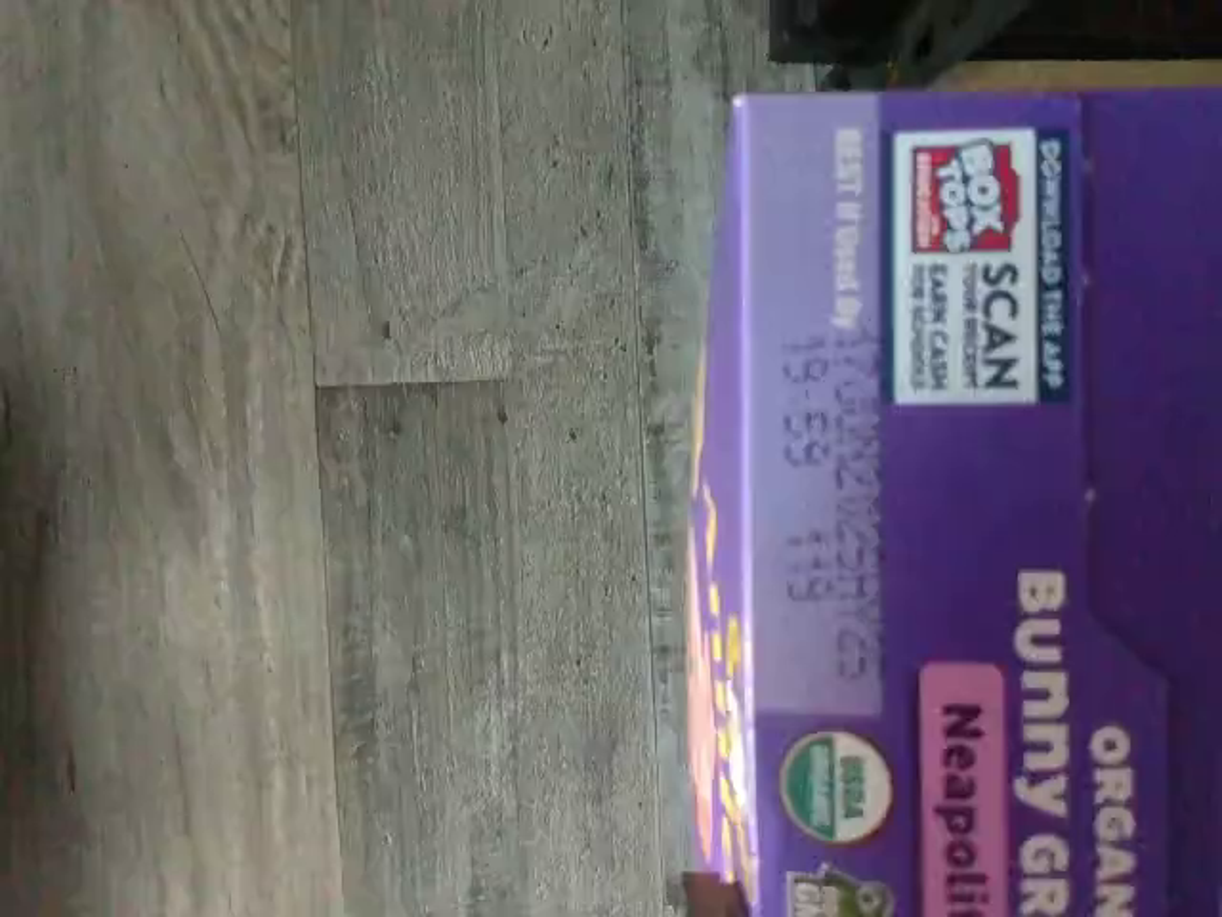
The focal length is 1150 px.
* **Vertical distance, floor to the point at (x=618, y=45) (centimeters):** 0
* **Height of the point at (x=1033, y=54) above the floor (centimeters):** 9
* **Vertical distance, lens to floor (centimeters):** 51
